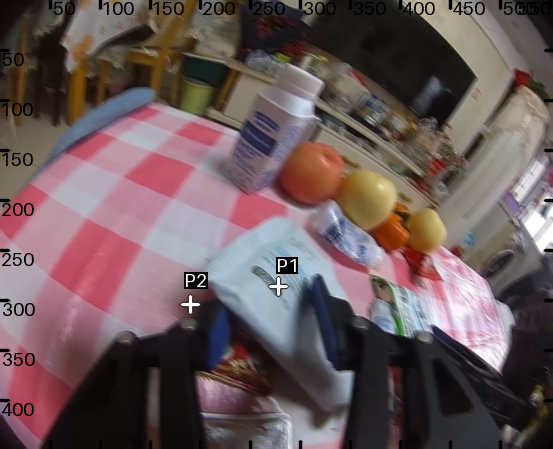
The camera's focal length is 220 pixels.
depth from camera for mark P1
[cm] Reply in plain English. The depth is 10.6 centimetres.
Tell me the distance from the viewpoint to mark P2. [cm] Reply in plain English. It's about 12.7 centimetres away.
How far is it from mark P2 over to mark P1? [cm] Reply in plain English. 6.3 centimetres
